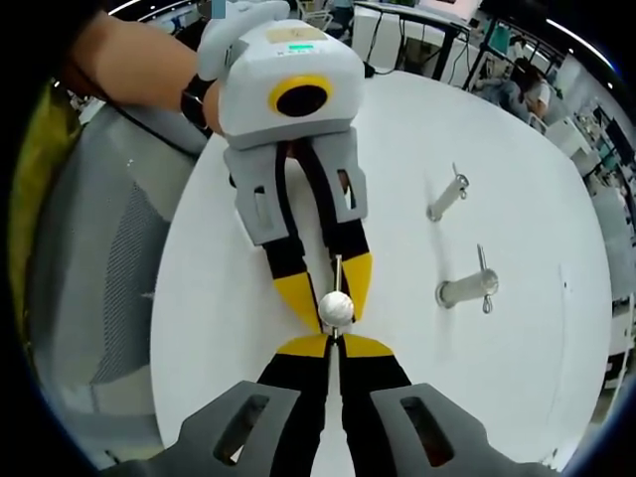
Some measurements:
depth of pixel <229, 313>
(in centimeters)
16.5
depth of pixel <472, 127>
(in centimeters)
28.0
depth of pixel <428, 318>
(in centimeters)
16.7
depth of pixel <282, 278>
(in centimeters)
11.9
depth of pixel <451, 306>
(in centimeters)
16.8
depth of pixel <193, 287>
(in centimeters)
17.1
